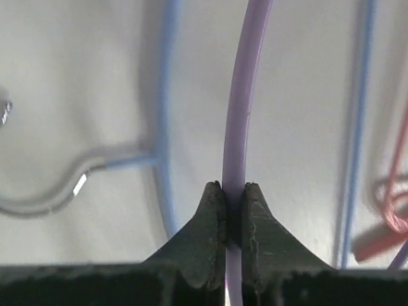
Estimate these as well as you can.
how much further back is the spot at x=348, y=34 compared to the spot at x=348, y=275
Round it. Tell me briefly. By about 16 cm.
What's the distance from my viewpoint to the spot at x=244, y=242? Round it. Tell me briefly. 9 cm, roughly.
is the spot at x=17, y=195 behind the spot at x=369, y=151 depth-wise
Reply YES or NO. NO
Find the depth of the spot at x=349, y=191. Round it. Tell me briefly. Looks like 23 cm.
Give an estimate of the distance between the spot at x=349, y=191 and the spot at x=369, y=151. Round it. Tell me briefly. About 3 cm.
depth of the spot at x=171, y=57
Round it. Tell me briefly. Estimated at 18 cm.
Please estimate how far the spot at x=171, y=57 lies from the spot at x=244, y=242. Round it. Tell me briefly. Looks like 11 cm.
